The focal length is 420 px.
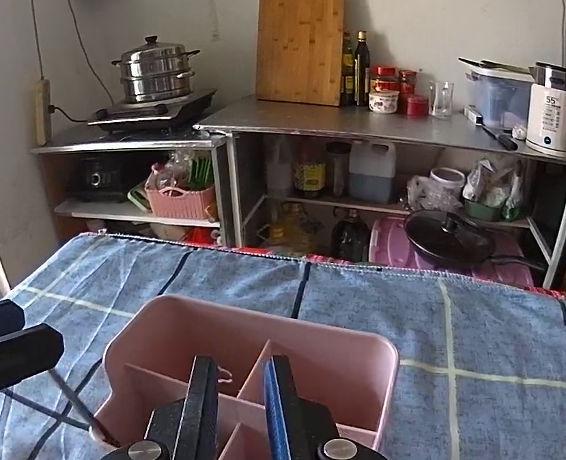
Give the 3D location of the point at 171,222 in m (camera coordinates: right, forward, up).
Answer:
(-0.355, 1.315, 0.027)

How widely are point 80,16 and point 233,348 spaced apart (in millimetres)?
1646

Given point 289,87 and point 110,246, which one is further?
point 289,87

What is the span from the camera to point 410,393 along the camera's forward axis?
0.336 m

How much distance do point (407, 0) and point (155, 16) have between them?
94.6cm

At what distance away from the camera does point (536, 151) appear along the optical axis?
95.7cm

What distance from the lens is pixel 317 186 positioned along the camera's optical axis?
1.482 meters

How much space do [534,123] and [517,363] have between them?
2.824 feet

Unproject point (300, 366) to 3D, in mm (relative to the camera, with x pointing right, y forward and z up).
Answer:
(11, 232, -78)

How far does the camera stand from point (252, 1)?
137.3 centimetres

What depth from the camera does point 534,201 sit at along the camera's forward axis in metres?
1.307

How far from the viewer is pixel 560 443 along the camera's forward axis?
264 mm

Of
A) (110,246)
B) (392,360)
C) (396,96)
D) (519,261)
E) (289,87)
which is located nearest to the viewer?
(392,360)

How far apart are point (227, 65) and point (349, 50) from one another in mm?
466

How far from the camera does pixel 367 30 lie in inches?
52.29

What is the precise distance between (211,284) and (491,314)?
0.327m

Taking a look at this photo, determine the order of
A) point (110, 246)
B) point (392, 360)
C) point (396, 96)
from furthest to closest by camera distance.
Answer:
1. point (396, 96)
2. point (110, 246)
3. point (392, 360)

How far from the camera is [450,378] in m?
0.349

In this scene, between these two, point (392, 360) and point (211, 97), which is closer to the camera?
point (392, 360)

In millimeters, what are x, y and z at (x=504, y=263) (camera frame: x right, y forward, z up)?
(691, 1173, -91)

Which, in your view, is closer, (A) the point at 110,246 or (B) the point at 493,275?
(A) the point at 110,246

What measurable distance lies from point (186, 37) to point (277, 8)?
0.381m

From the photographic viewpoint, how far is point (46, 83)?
1.229m
